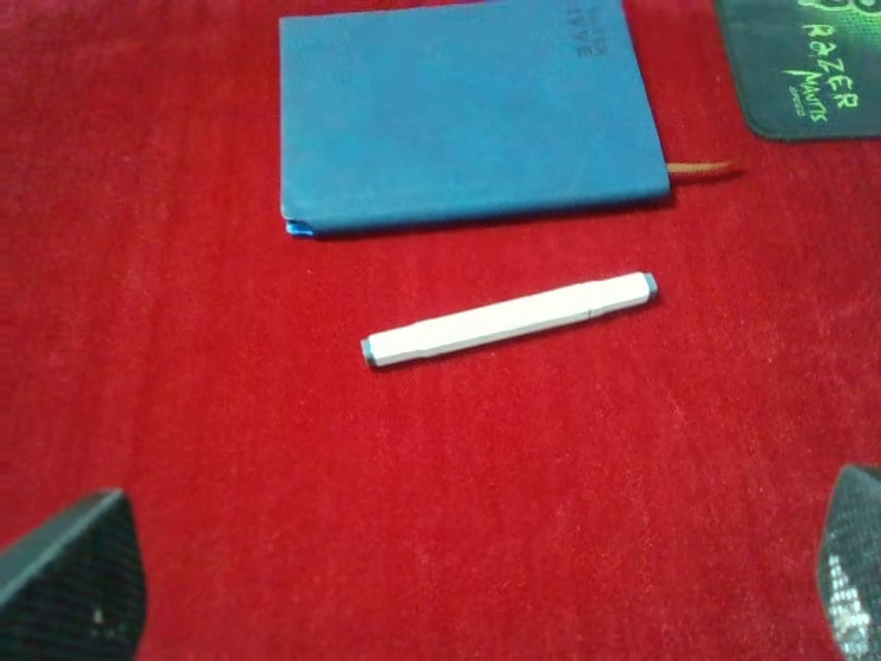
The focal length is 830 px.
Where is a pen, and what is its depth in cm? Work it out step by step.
Pixel: (510, 317)
Edges: (363, 354), (655, 285)
Size in pixels = √((655 - 363)² + (354 - 285)²) = 300 px
Real size ≈ 15.1 cm
Distance from the camera = focal length × real size / size in pixels = 830 × 15.1 / 300 = 41.8 cm
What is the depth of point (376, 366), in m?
0.417
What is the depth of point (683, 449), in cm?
38.9
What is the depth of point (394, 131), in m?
0.475
